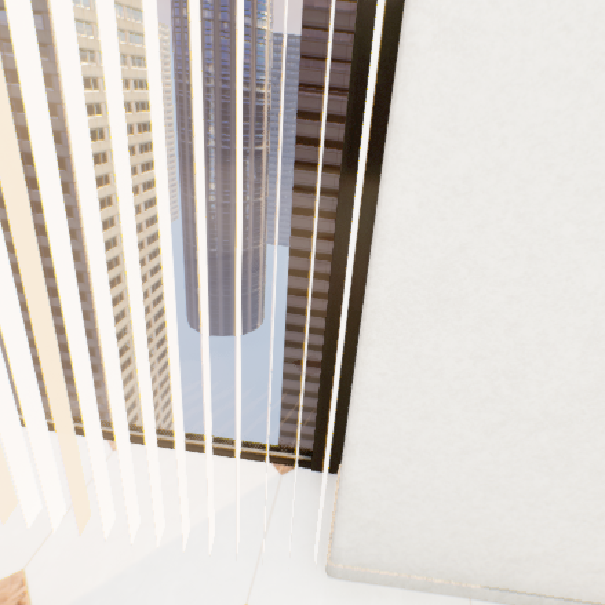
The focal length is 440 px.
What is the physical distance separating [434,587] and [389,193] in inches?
54.1

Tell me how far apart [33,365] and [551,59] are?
9455cm

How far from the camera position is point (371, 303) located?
1.09 meters

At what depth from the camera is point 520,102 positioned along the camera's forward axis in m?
0.84

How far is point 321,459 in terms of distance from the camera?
1.95 meters

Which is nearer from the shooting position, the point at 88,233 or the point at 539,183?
the point at 539,183

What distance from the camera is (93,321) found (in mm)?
75978

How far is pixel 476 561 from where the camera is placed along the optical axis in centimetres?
144

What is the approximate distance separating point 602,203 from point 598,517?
982mm

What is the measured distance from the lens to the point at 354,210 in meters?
1.44

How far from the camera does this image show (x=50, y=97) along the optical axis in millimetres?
61009

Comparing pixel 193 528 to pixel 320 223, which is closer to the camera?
pixel 193 528

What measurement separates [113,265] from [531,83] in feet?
276

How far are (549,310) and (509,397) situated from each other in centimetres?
27

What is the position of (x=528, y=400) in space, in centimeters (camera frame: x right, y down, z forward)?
(61, 26, 113)

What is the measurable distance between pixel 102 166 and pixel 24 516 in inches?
3091

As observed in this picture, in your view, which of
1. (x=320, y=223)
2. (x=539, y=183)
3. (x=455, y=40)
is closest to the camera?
(x=455, y=40)

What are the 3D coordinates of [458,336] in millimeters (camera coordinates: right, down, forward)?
(401, 87, 1090)

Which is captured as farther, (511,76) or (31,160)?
(31,160)

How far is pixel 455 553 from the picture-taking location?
4.71 feet

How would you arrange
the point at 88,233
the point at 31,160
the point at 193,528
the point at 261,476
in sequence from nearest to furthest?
1. the point at 193,528
2. the point at 261,476
3. the point at 31,160
4. the point at 88,233

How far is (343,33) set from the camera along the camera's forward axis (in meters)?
49.4

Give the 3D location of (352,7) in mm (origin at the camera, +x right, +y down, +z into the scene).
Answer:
(5740, -32964, 48082)
